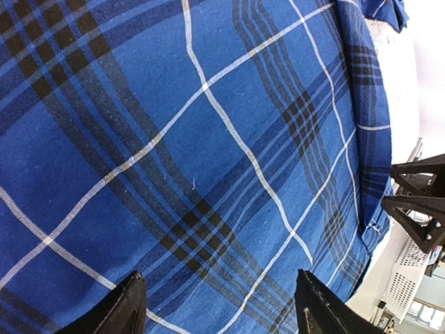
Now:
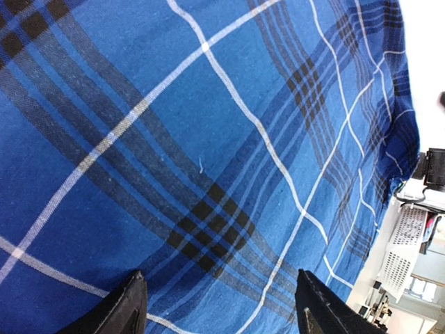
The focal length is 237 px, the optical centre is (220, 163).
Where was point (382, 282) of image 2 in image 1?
[386, 302]
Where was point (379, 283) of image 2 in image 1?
[384, 303]
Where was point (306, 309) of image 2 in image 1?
on the gripper
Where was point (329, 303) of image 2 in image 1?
on the gripper
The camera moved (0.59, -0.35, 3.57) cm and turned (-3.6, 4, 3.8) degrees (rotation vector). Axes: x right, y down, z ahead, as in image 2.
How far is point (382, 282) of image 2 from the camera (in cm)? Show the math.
In image 1: (386, 302)
Lens distortion: too large to triangulate
Estimated depth ≈ 61.0 cm
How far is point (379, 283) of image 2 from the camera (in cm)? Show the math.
In image 1: (384, 303)
Lens distortion: too large to triangulate
Estimated depth ≈ 61.0 cm
